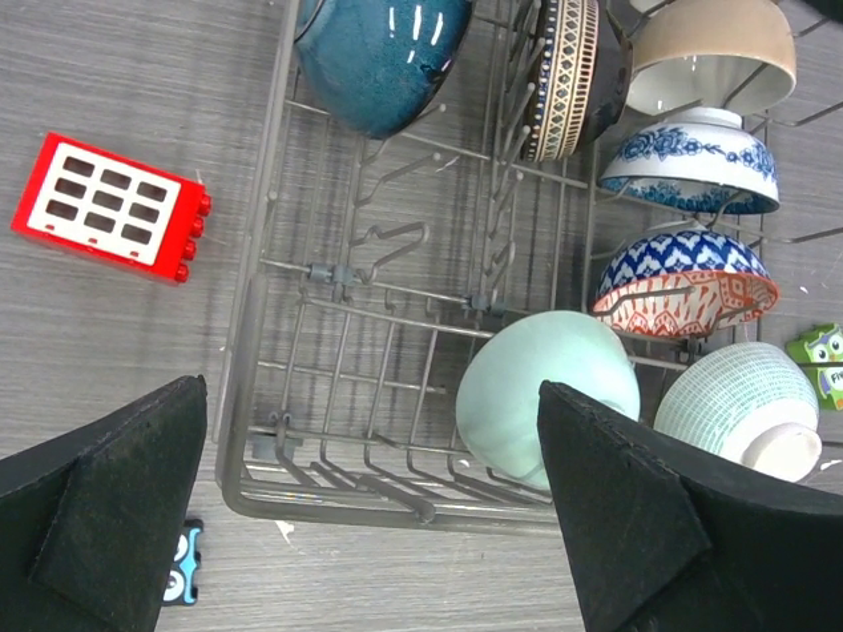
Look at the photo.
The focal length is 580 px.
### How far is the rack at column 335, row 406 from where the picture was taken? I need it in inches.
approx. 15.9 inches

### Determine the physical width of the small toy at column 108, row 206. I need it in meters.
approx. 0.063 meters

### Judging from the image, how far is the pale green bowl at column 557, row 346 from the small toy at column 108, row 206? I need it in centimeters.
approx. 27.9 centimeters

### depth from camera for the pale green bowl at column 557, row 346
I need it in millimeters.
approx. 329 millimeters

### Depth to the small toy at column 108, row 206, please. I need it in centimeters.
approx. 34.5 centimeters

